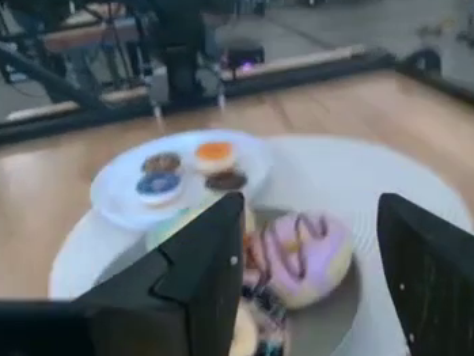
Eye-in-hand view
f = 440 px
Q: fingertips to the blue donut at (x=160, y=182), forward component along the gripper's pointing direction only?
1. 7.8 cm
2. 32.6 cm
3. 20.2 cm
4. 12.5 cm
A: 2.
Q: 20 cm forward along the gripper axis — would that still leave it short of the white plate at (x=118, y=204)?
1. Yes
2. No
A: 1.
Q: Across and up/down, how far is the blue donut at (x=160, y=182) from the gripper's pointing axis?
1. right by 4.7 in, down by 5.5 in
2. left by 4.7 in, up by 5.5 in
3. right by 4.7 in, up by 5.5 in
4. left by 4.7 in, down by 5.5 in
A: 4.
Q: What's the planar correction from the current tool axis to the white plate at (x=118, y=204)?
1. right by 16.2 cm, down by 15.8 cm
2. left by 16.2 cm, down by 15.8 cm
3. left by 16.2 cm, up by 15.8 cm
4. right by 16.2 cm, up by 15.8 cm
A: 2.
